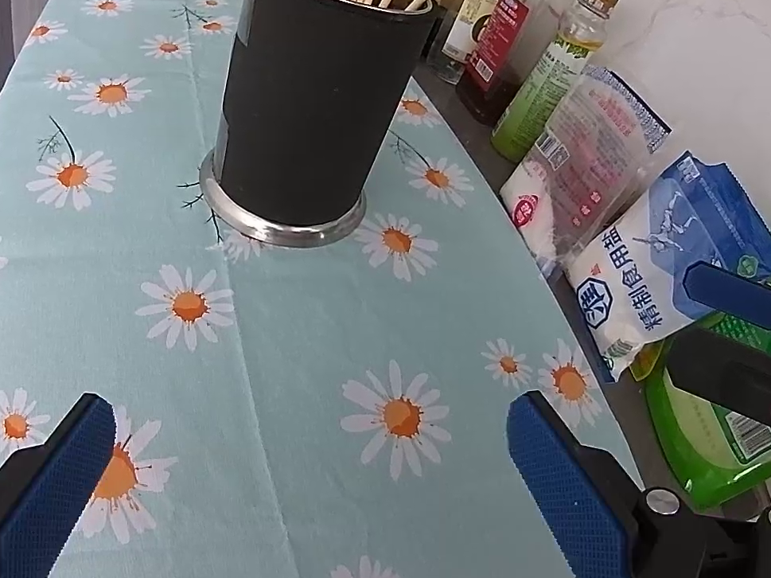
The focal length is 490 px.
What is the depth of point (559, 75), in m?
0.400
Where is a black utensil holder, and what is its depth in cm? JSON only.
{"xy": [305, 95], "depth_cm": 24.7}
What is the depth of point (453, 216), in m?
0.387
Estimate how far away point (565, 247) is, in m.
0.357
